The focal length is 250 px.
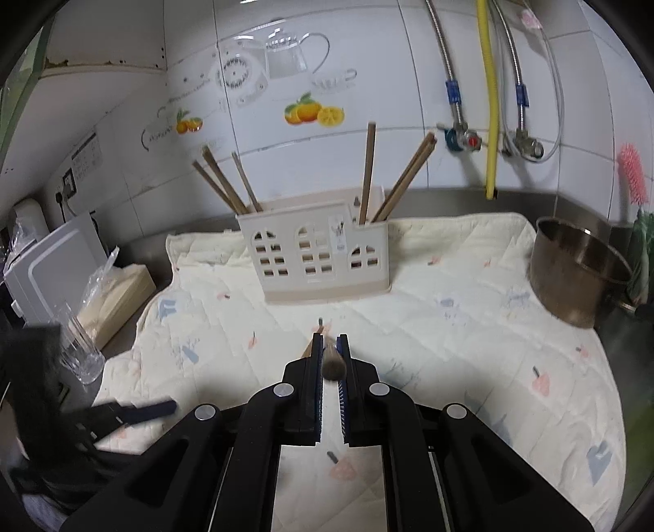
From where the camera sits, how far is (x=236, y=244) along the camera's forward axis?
1.456 feet

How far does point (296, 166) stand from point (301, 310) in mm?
248

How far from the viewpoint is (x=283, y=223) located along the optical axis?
0.302m

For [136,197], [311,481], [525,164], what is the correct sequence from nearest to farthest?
[311,481], [525,164], [136,197]

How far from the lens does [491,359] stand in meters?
0.219

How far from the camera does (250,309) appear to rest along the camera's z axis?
1.225 ft

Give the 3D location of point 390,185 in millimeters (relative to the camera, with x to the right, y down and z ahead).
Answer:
(113, -162, 412)

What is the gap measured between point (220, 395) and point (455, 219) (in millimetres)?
445

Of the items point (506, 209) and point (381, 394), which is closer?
point (381, 394)

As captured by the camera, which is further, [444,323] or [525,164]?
[525,164]

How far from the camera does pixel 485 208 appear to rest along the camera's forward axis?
38.1cm

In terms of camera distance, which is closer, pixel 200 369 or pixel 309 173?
pixel 200 369

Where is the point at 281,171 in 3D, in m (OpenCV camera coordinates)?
(-0.081, -0.190, 0.417)

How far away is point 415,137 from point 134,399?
584mm

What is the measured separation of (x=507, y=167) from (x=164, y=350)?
67.1cm

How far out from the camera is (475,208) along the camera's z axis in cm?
38.5

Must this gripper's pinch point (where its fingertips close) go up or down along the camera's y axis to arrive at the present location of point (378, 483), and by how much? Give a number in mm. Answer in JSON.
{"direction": "down", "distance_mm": 124}

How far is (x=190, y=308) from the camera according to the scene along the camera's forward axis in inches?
15.58

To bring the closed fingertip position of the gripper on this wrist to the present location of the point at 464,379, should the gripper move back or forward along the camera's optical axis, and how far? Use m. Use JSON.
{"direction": "forward", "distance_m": 0.080}

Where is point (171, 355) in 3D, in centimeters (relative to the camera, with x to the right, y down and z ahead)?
(-22.3, 11.2, 30.3)

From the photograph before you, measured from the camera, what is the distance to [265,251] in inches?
13.04

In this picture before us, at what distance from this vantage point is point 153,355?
0.303 metres

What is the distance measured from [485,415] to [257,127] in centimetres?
51.2

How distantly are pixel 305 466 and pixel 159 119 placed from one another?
615mm

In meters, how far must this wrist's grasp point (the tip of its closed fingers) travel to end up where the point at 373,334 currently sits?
0.175

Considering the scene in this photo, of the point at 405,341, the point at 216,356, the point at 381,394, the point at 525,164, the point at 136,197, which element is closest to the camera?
the point at 381,394

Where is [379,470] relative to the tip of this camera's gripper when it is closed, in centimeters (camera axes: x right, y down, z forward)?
(4.2, 11.7, 2.6)
